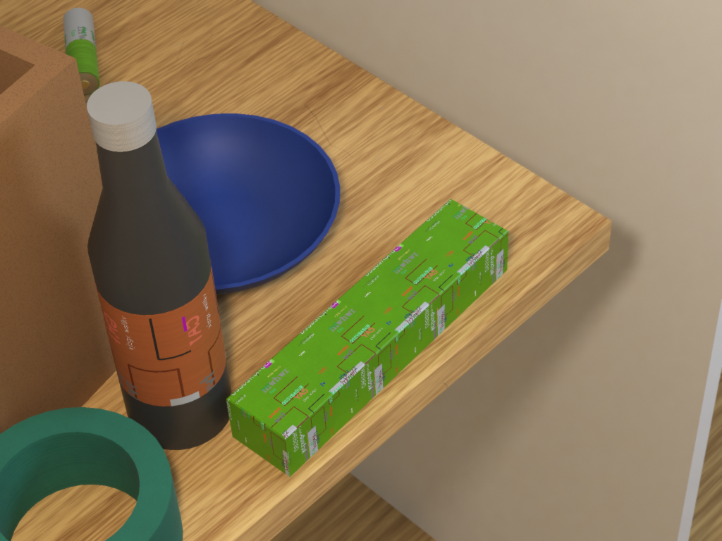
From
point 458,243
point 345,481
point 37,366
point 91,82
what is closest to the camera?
point 37,366

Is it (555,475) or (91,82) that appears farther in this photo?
(555,475)

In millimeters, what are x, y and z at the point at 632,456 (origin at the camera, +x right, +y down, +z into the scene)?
(236, 162, 1423)

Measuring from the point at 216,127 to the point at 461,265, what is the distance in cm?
20.1

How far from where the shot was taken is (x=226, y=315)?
0.975 metres

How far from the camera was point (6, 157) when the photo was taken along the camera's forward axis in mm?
784

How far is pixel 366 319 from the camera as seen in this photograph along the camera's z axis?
921mm

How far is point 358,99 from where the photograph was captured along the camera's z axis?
1099mm

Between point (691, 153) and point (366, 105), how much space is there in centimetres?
23.3

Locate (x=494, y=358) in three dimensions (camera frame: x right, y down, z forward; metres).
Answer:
(0.122, 0.081, 1.499)

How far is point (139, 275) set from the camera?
805mm

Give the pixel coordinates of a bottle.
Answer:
(154, 279)

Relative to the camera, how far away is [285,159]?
103.7cm

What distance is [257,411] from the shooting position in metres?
0.881

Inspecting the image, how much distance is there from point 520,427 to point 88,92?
603 mm

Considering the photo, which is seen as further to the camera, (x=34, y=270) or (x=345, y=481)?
(x=345, y=481)

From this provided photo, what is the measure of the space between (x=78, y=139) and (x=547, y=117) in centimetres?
50.0

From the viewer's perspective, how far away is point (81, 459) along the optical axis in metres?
0.879
